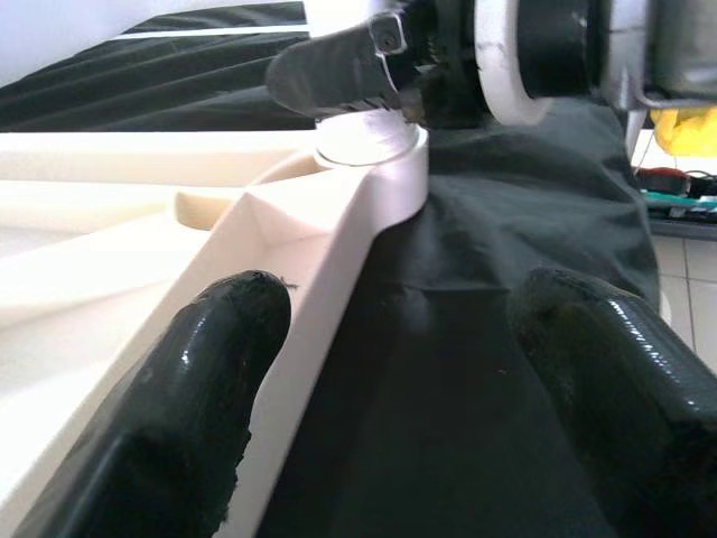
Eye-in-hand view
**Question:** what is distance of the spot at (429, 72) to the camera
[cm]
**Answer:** 14.5

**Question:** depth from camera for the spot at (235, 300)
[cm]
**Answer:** 8.1

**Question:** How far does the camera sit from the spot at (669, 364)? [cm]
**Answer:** 6.2

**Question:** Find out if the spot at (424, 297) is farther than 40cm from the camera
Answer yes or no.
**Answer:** No.

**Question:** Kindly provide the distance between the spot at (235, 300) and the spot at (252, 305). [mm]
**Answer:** 4

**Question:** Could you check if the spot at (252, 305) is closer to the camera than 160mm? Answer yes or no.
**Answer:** Yes.

